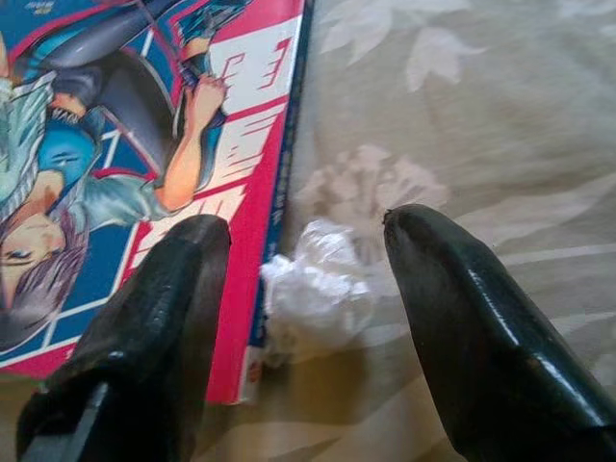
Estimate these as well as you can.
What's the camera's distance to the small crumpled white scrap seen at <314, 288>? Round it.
12cm from the camera.
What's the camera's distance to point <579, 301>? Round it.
11cm from the camera.
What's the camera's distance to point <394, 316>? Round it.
12cm from the camera.
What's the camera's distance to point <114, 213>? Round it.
14cm from the camera.
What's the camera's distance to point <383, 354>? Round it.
12cm from the camera.
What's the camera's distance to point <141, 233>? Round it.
13cm from the camera.
